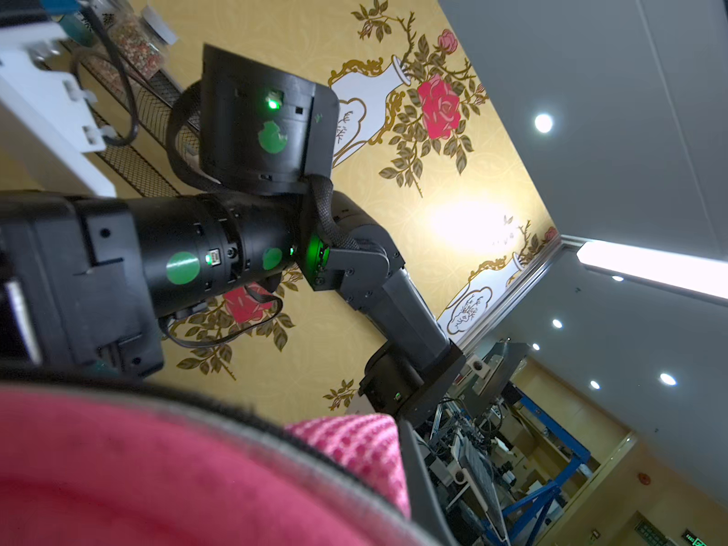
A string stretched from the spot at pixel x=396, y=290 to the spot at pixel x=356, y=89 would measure 55.8 cm.
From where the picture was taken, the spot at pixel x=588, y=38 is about 140.6 cm away.
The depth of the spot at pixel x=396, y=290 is 26.0 cm.
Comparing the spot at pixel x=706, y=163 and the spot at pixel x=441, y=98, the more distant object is the spot at pixel x=706, y=163.
